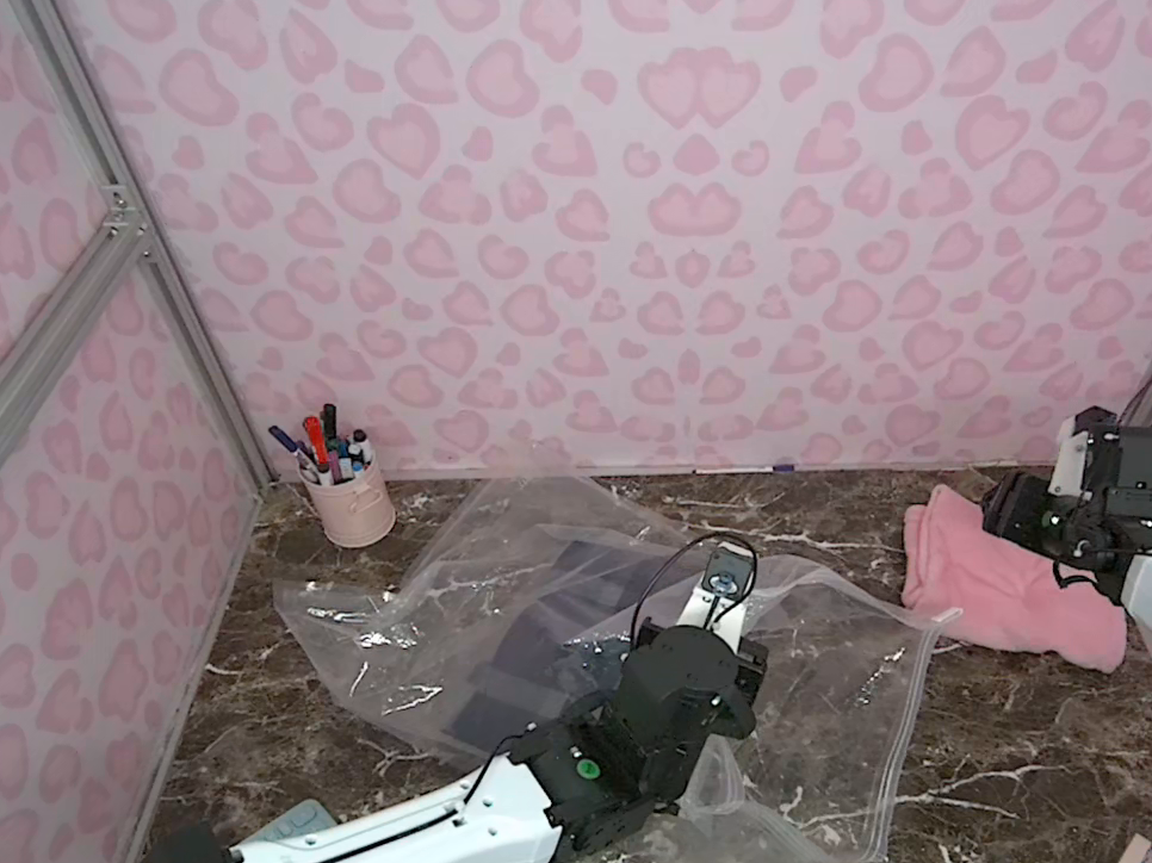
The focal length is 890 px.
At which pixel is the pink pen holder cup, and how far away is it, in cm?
(361, 509), 110.4 cm
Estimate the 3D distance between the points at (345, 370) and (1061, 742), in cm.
96.2
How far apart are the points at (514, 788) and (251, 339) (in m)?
0.80
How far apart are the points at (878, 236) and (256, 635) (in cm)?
86.8
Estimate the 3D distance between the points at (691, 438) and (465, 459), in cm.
32.1
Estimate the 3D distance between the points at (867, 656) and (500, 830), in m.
0.63
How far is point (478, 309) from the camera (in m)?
1.08
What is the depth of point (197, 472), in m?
1.13
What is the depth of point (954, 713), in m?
1.00
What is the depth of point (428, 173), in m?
0.95
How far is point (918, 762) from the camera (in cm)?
95.8
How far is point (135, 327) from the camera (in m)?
0.99
